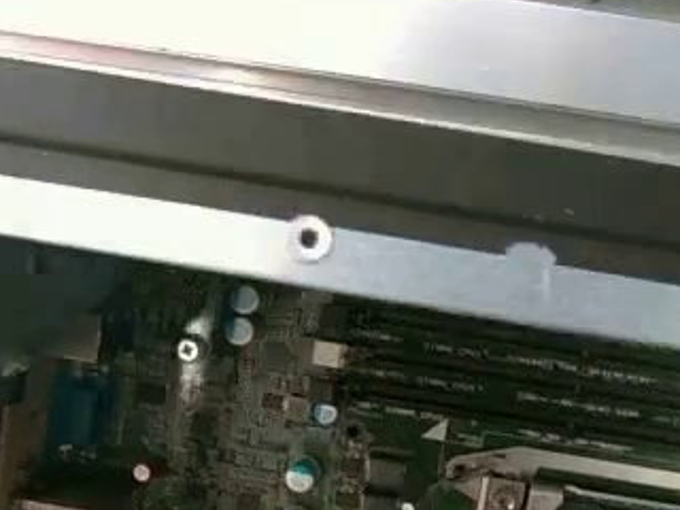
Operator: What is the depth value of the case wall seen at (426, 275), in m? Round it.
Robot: Looks like 0.09 m.
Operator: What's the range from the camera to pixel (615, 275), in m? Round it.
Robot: Depth: 0.09 m.
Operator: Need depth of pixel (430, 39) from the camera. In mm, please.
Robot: Estimated at 262 mm.
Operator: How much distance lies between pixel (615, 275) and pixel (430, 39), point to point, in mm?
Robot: About 189 mm apart.
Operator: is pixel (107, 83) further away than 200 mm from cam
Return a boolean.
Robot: False
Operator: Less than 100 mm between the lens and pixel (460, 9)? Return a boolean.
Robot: False
